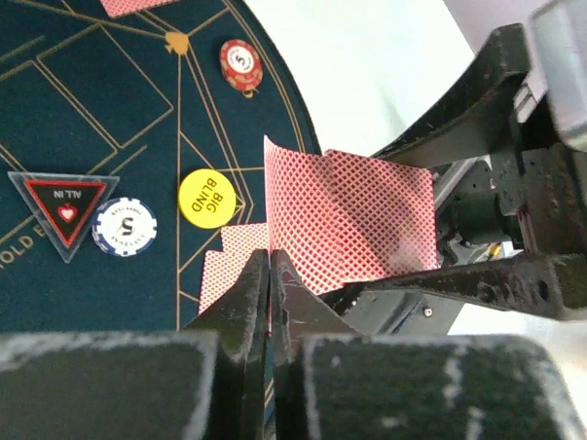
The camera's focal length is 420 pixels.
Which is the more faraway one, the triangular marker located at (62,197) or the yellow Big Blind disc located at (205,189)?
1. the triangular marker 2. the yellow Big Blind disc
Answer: 2. the yellow Big Blind disc
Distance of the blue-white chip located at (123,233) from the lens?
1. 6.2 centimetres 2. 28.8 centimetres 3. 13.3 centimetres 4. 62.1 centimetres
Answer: 2. 28.8 centimetres
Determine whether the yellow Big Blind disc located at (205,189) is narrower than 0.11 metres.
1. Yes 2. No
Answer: 1. Yes
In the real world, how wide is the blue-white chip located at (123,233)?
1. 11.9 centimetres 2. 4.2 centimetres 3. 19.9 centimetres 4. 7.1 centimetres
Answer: 2. 4.2 centimetres
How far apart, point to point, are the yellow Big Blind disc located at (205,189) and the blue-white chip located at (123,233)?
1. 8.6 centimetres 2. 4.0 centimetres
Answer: 1. 8.6 centimetres
